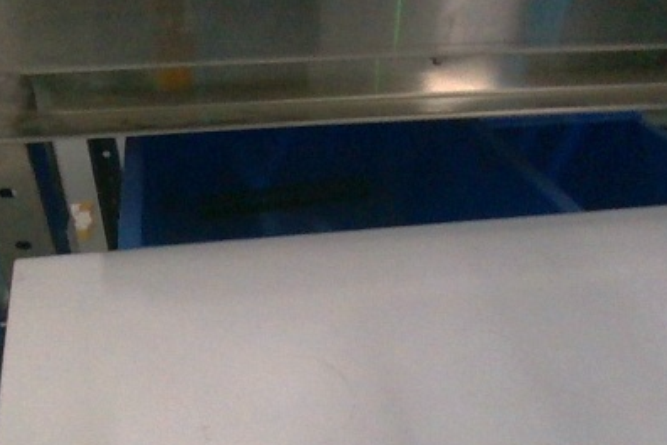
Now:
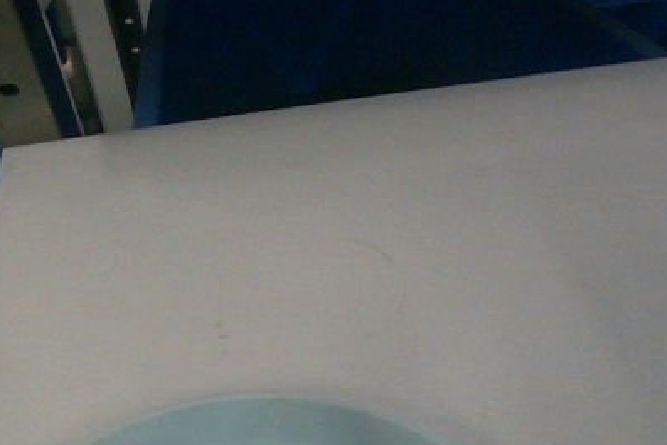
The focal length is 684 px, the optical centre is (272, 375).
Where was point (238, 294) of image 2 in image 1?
[220, 401]
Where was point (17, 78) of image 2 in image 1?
[13, 184]
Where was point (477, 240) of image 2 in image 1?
[413, 363]
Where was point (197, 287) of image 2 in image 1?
[186, 394]
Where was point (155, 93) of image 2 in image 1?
[138, 203]
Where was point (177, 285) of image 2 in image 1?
[169, 392]
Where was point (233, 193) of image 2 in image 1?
[214, 312]
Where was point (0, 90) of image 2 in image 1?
out of view
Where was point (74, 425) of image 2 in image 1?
out of view
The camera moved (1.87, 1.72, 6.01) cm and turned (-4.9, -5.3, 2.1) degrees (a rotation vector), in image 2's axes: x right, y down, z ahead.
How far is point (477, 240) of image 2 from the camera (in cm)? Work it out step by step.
In image 1: (413, 363)
Lens distortion: small
Corrected for the turn = (413, 363) rotated by (4.9, 5.3, -2.1) degrees = (480, 297)
Parallax in y = 297 - 240 = 57 px
Pixels from centre = 297 - 375 = -78 px
Depth = (focal length * move down - pixels from centre * move ahead) / parallax = (684 * 1.72 - (-78) * 6.01) / 57 = (1176.48 - (-468.78)) / 57 = 1645.26 / 57 = 28.9 cm
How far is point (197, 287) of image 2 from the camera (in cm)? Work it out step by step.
In image 1: (186, 394)
Lens distortion: small
Corrected for the turn = (186, 394) rotated by (4.9, 5.3, -2.1) degrees = (249, 337)
Parallax in x = 249 - 197 = 52 px
Pixels from centre = 249 - 272 = -23 px
Depth = (focal length * move right - pixels from centre * move ahead) / parallax = (684 * 1.87 - (-23) * 6.01) / 52 = (1279.08 - (-138.23)) / 52 = 1417.31 / 52 = 27.3 cm
